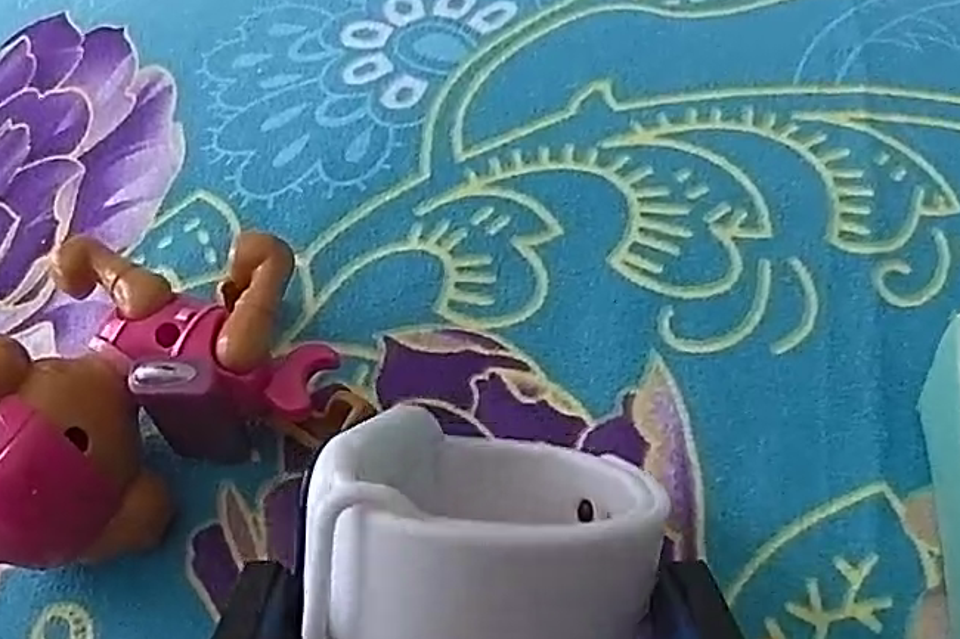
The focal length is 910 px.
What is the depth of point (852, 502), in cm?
14.6
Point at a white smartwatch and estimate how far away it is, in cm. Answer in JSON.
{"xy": [467, 560], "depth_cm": 10.2}
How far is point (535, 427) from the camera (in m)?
0.165
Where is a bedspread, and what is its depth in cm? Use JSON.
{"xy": [638, 139], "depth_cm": 19.4}
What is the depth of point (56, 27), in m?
0.265
